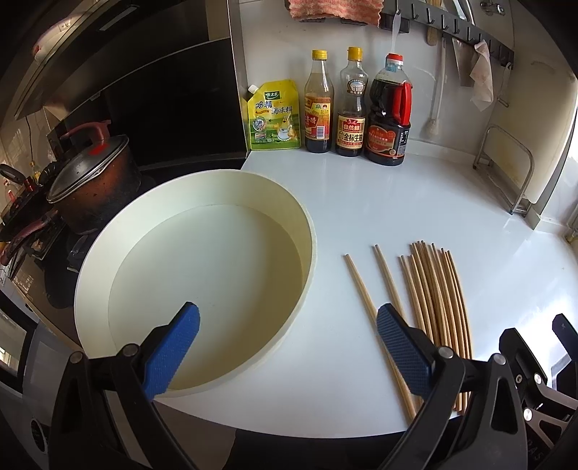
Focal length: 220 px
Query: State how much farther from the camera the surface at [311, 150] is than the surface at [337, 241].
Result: 18.3 centimetres.
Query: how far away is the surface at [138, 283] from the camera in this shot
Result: 23.6 centimetres.
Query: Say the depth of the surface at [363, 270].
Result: 26.8 centimetres.
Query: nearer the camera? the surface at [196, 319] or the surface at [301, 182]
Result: The surface at [196, 319].
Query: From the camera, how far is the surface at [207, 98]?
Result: 39.3 centimetres.
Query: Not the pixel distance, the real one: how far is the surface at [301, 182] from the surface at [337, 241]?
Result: 15.7 centimetres.
